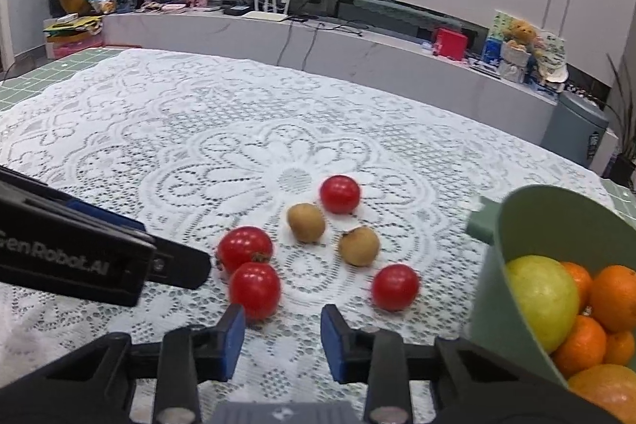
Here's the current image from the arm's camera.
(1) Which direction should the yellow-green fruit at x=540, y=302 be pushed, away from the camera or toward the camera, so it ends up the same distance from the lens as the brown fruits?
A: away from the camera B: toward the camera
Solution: A
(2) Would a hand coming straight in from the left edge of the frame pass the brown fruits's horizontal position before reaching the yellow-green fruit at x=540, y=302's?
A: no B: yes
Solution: B
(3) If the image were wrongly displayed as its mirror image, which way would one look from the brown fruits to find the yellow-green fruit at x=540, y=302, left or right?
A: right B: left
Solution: B
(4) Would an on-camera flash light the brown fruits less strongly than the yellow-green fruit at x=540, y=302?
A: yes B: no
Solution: A
